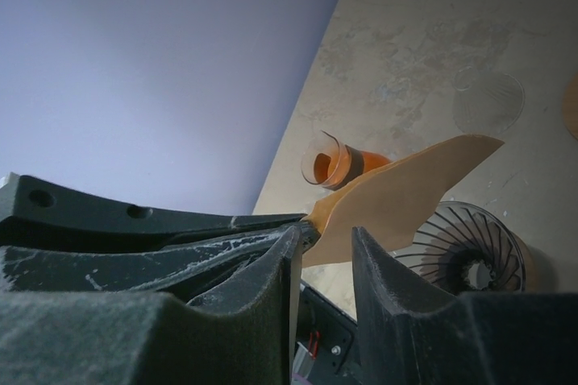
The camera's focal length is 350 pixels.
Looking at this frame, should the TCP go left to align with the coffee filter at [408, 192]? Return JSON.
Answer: {"estimate": false}
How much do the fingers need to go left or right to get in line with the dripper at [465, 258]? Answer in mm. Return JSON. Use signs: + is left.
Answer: {"left_mm": -126}
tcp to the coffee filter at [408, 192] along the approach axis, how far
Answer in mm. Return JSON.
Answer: {"estimate_mm": 34}
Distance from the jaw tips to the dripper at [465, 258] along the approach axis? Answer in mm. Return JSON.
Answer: {"estimate_mm": 75}
